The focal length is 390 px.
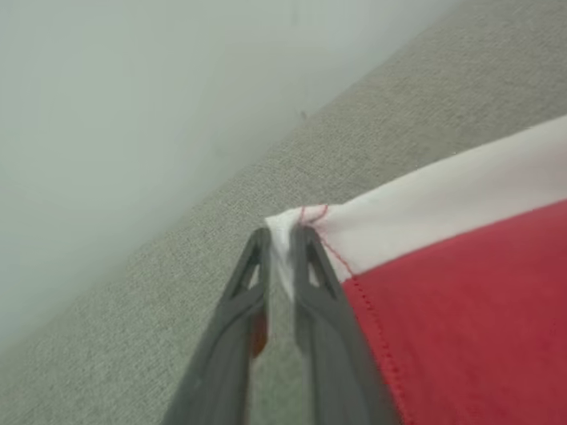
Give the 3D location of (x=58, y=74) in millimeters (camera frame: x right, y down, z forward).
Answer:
(-160, -98, 272)

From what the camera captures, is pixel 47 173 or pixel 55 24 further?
pixel 47 173

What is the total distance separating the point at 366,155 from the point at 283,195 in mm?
46

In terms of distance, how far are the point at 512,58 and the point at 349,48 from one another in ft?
0.687

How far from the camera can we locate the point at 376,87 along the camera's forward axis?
242 mm

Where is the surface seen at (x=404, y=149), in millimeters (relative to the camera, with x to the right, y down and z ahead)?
(58, -30, 188)

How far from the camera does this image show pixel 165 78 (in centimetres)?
31.3

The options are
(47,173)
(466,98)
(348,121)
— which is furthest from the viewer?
(47,173)

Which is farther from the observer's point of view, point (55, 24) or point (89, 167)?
point (89, 167)

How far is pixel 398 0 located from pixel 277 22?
0.143 metres

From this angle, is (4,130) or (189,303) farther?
(4,130)

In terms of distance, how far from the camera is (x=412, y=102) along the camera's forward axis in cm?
21.5

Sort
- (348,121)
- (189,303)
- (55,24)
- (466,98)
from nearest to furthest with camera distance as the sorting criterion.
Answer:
(189,303)
(466,98)
(348,121)
(55,24)

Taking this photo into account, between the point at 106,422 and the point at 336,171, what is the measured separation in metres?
0.148

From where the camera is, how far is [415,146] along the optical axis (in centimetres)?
18.6

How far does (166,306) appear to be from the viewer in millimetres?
174

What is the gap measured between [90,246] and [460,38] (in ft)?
1.076

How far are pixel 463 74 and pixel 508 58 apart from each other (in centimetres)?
2.3

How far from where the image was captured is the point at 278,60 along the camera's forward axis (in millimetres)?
358

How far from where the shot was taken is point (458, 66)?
0.222m

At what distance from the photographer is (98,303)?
19.5cm

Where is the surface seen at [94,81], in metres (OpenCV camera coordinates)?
(-0.140, -0.098, 0.287)

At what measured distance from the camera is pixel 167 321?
0.167 meters
